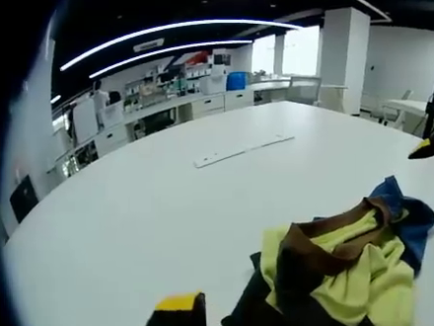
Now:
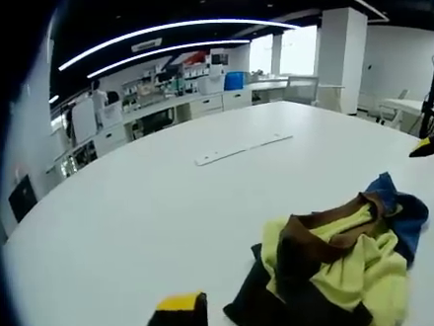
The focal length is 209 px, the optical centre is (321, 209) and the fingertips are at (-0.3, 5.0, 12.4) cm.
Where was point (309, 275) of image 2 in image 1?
[310, 289]
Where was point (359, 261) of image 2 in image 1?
[365, 272]
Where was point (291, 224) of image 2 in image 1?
[292, 234]
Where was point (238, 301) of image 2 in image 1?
[236, 313]
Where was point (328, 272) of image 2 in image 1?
[332, 285]
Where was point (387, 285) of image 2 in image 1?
[393, 296]
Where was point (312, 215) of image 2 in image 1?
[314, 223]
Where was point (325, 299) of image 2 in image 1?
[327, 314]
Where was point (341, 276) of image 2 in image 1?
[345, 289]
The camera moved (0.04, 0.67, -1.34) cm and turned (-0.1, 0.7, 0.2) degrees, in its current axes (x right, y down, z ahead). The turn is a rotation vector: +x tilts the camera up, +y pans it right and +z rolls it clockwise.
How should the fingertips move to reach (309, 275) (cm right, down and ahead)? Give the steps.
Match in image 1: (310, 289)
Lens distortion: small
Corrected for the turn = (310, 289) rotated by (0.1, -0.7, -0.2) degrees = (308, 289)
Disparity in y = 289 − 275 = 14 px
Pixels from centre = 289 − 209 = 80 px
Depth = (focal length × move down − pixels from centre × move ahead) ÷ disparity = (209 × 0.67 − 80 × (-1.34)) ÷ 14 = (140.03 − (-107.2)) ÷ 14 = 247.23 ÷ 14 = 17.7 cm
Right of the camera ≈ -1.1 cm
Down from the camera ≈ 5.8 cm
Offset = (right, down, depth) − fingertips = (-1.1, 5.8, 17.7) − (-0.3, 5.0, 12.4) = (-0.8, 0.8, 5.3) cm
If I closed now, would that point be between the fingertips? no
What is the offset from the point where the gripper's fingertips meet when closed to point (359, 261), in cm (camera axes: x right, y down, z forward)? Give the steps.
Match in image 1: (365, 272)
Lens distortion: too large to triangulate
Depth ≈ 19.6 cm
Right of the camera ≈ 3.7 cm
Down from the camera ≈ 5.0 cm
Offset = (right, down, depth) − fingertips = (3.7, 5.0, 19.6) − (-0.3, 5.0, 12.4) = (4.0, 0.0, 7.2) cm
If I closed now, would that point be between the fingertips? no
